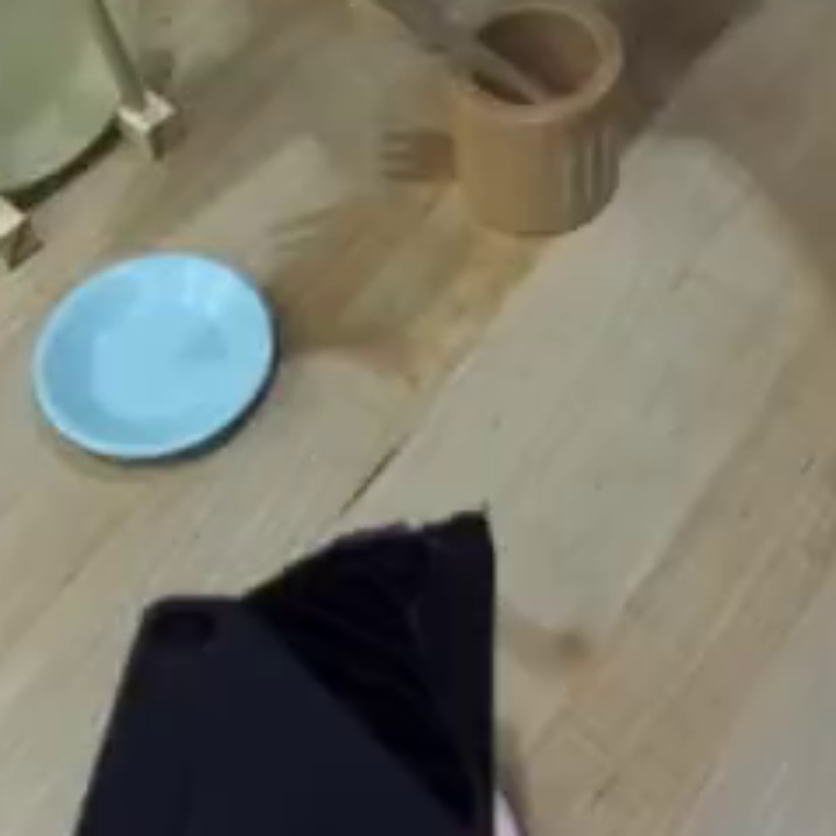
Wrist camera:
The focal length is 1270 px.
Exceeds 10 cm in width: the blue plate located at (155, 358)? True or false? False.
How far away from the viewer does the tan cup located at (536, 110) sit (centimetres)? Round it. Close to 41 cm.
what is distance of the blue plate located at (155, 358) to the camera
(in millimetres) The camera is 429 mm from the blue plate located at (155, 358).
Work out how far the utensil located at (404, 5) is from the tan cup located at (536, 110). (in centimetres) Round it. I get 5 cm.
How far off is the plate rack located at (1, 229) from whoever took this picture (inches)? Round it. It's 17 in away.
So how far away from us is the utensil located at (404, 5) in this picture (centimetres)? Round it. The utensil located at (404, 5) sits about 40 cm away.
